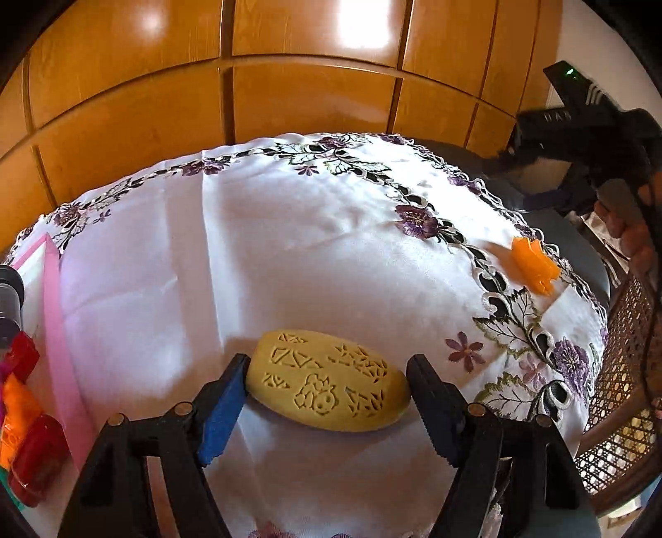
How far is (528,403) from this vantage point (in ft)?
0.37

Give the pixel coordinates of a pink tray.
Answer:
(54,315)

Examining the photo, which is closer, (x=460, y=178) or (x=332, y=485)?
(x=332, y=485)

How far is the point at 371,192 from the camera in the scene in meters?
0.27

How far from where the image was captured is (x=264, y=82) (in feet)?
1.08

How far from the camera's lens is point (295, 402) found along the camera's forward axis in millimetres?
92

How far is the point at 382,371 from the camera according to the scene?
102 mm

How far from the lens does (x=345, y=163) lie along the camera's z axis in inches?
12.45

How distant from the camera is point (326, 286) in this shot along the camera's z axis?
0.540 ft

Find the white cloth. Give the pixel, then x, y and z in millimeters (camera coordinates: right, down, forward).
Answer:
(290, 257), at (-28, -23, 180)

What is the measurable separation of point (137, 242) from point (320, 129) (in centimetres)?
43.2

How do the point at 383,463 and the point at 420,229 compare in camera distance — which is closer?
the point at 383,463

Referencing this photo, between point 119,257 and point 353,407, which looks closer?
point 353,407

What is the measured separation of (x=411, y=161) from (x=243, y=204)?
28.1cm

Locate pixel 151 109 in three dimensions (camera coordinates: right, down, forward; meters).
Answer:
(-0.291, -0.294, 0.258)

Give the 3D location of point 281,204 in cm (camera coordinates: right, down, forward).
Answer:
(-4.5, -7.9, 22.8)

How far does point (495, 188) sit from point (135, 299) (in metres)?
0.54

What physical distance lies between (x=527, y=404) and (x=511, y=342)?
0.05m

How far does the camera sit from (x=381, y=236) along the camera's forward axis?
211 millimetres
